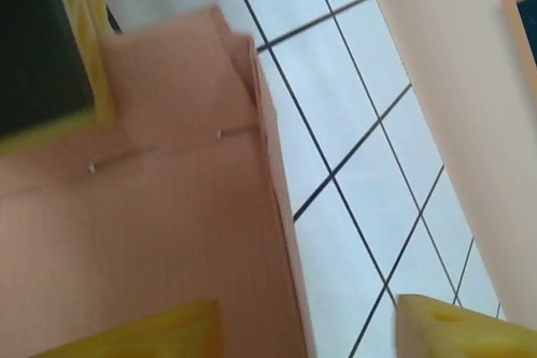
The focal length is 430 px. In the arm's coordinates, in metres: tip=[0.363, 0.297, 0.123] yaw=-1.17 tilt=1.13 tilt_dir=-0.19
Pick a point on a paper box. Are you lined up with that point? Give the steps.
Paper box: pixel (147, 255)
Spot straight below the gripper: (83, 327)
Gap right in the picture ≈ -0.009 m (measured parallel to the ground, though from here the point appears right of the landing spot)
Gap up in the picture ≈ 0.019 m
Picture right, in the arm's axes = (cos(yaw), sin(yaw)) = (cos(-1.17), sin(-1.17)) = (0.390, -0.921)
Picture up, in the arm's axes = (-sin(yaw), cos(yaw)) = (0.921, 0.390)
Move = gap right × picture right + gap up × picture up = -0.009 × (0.390, -0.921) + 0.019 × (0.921, 0.390) = (0.014, 0.016) m
Goal = tip + move = (0.363, 0.297) + (0.014, 0.016) = (0.377, 0.313) m
Length of the move = √(0.014² + 0.016²) = 0.021 m
Lined up (within 0.02 m)? 0.021 ≥ 0.02, so no
